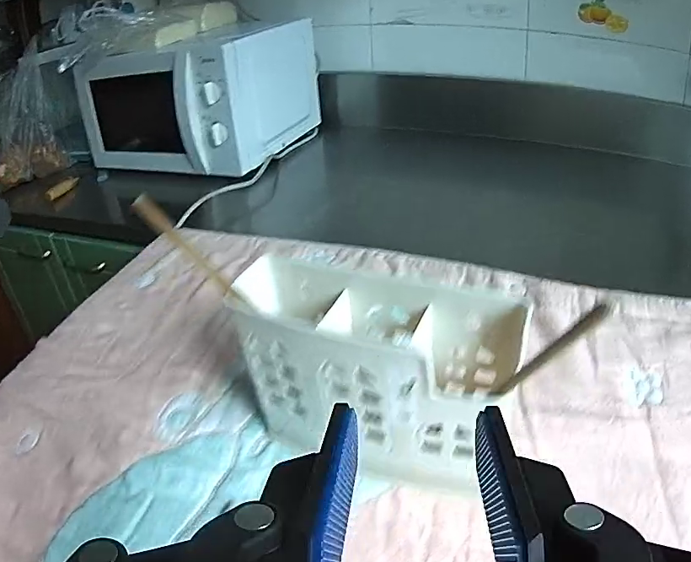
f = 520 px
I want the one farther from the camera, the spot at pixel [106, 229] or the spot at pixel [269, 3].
the spot at pixel [269, 3]

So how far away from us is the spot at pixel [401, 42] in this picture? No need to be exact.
1012 millimetres

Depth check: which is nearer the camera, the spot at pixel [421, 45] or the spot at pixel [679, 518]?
the spot at pixel [679, 518]

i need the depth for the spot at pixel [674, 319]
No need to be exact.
478 millimetres

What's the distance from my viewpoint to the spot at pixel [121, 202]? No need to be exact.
929 millimetres

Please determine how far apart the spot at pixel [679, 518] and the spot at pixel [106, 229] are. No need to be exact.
932 millimetres

